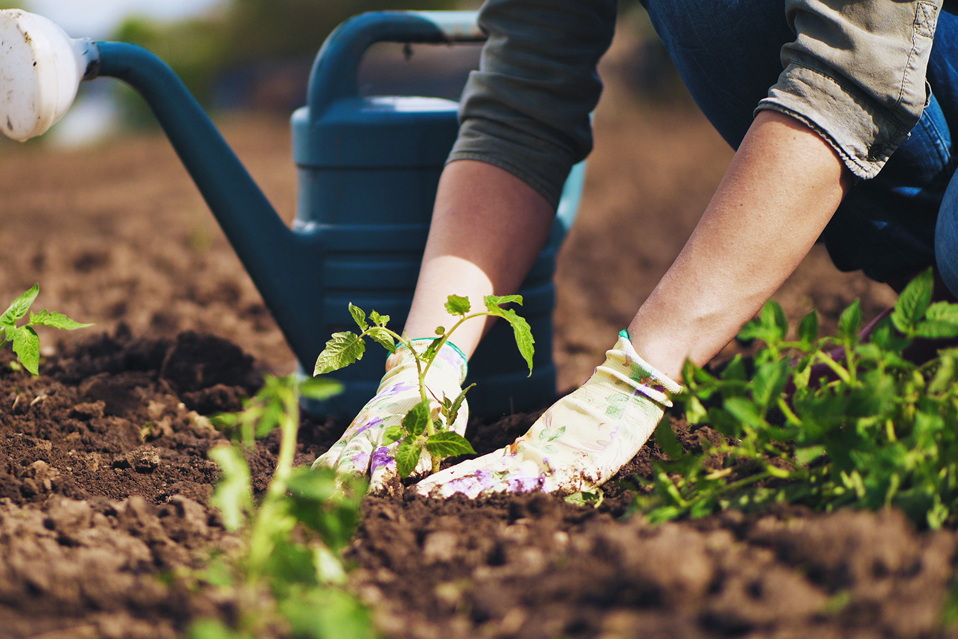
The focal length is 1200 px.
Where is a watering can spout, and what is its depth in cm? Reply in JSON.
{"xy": [226, 189], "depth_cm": 105.9}
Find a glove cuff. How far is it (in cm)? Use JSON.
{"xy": [638, 372], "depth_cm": 82.4}
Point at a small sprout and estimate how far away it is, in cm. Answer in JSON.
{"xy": [421, 414], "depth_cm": 78.4}
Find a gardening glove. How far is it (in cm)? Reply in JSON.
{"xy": [571, 434], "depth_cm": 82.6}
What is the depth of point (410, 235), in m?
1.107
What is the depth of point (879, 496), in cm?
67.0
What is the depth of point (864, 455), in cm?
67.7
